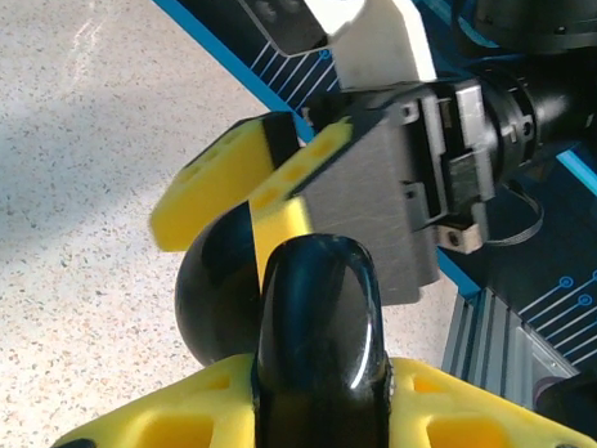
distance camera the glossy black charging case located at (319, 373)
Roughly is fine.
7 centimeters.

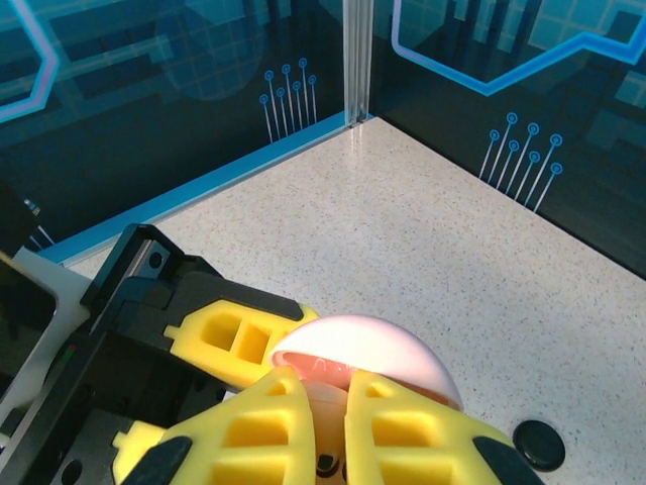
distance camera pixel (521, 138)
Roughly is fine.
60 centimeters.

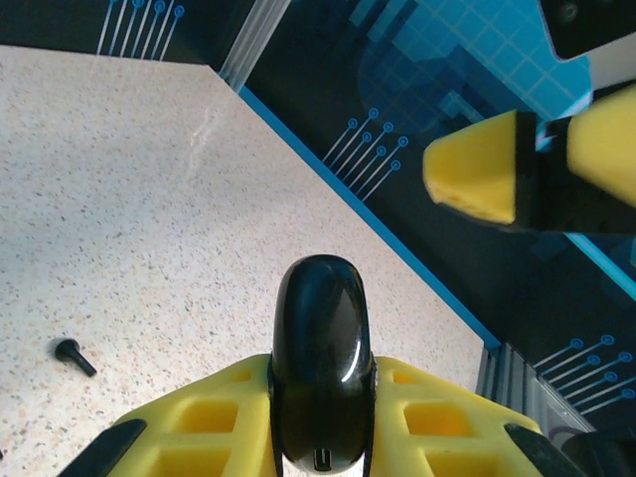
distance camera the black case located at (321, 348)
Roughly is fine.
7 centimeters.

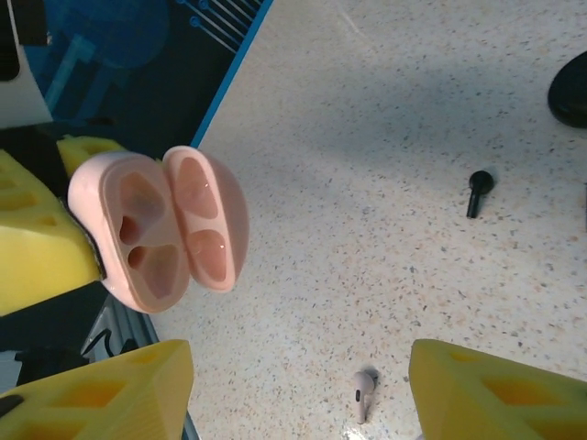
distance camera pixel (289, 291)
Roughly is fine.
35 centimeters.

